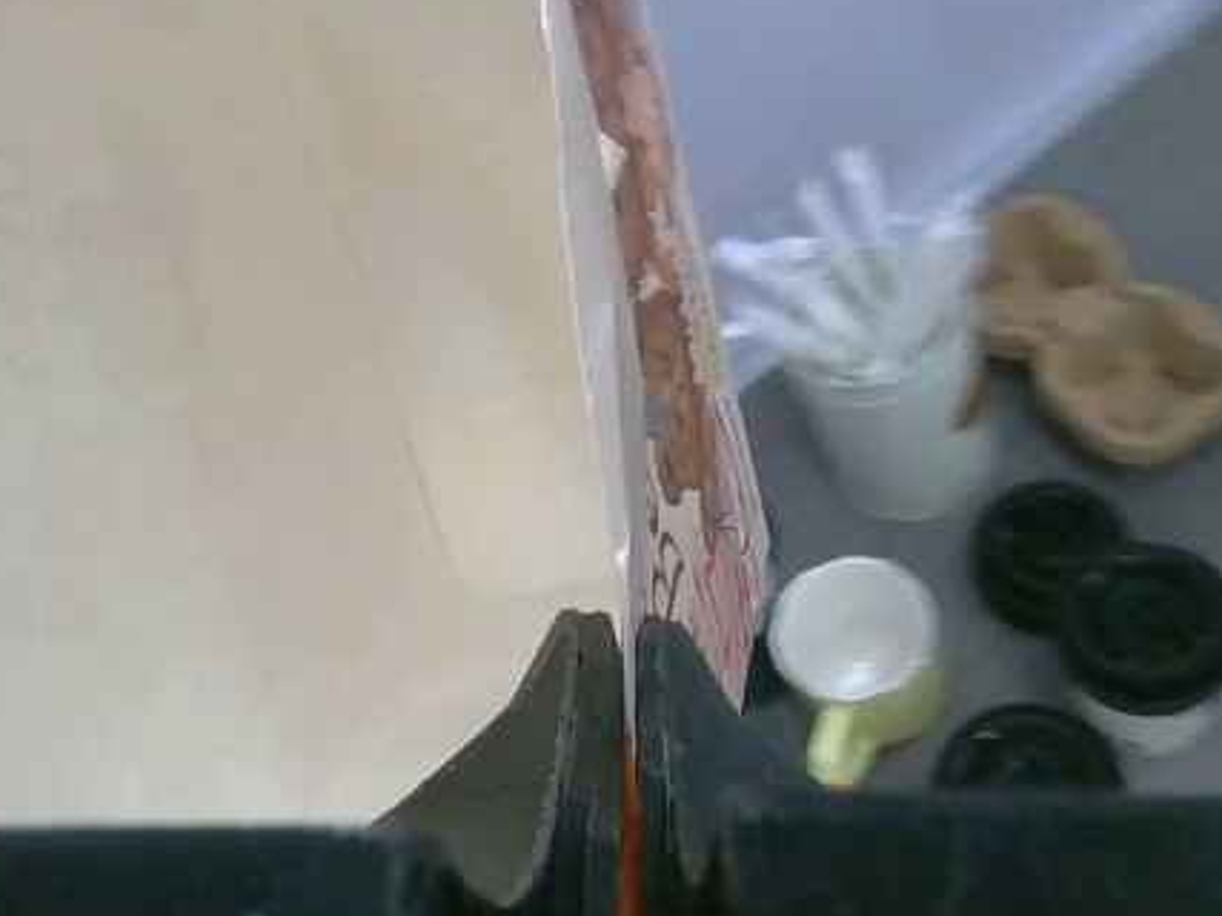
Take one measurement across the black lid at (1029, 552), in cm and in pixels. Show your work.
True size ≈ 8.8 cm
Edges: (988, 603), (1082, 488)
Apparent size = √((1082 - 988)² + (603 - 488)²) = 149 px
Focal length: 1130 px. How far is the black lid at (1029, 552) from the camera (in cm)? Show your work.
Distance from the camera = focal length · true size / apparent size = 1130 · 8.8 / 149 = 66.7 cm
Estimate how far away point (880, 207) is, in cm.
66.1
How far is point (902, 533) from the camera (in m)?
0.741
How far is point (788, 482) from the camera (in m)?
0.795
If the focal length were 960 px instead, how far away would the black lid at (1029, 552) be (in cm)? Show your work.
Distance from the camera = focal length · true size / apparent size = 960 · 8.8 / 149 = 56.7 cm
